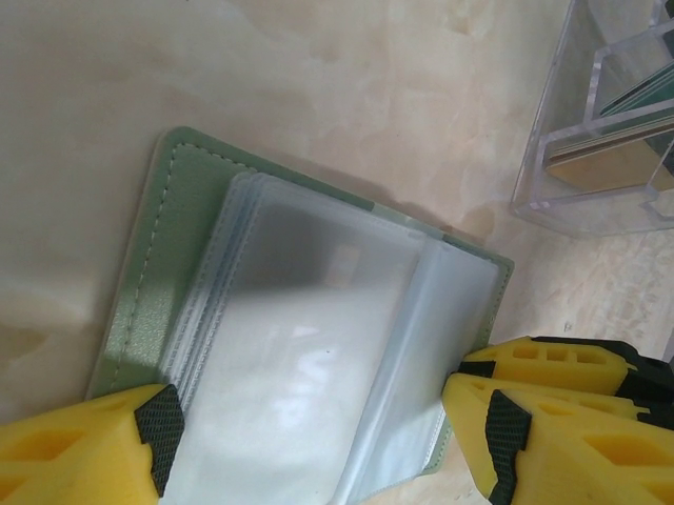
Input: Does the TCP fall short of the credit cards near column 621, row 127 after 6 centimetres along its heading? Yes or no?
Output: yes
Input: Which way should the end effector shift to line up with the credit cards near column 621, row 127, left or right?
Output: right
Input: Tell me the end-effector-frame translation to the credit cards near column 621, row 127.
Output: right 11.0 centimetres, up 4.7 centimetres, forward 9.4 centimetres
